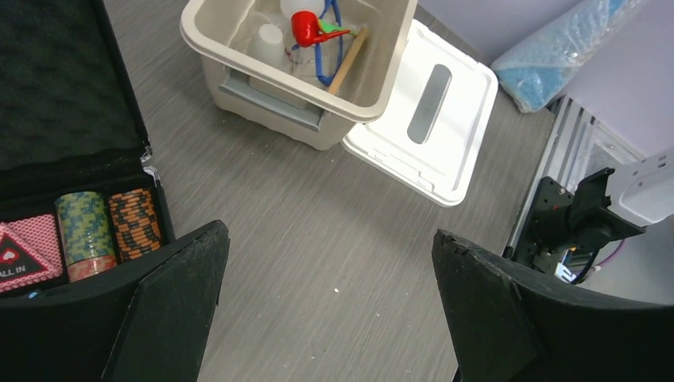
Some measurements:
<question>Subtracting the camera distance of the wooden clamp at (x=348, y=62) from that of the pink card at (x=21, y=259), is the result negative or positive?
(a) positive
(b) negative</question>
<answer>(b) negative</answer>
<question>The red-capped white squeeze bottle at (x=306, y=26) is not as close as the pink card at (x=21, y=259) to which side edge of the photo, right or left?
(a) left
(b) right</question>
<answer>(a) left</answer>
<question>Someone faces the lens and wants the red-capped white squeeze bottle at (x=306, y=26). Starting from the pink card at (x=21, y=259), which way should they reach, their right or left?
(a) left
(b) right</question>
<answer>(a) left</answer>
